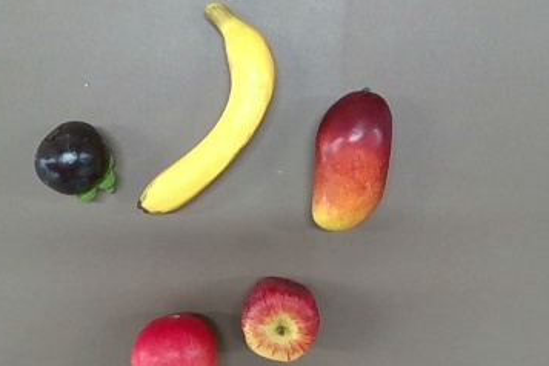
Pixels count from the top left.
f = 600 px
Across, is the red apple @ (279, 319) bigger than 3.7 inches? No.
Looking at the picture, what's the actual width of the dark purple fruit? About 2.5 inches.
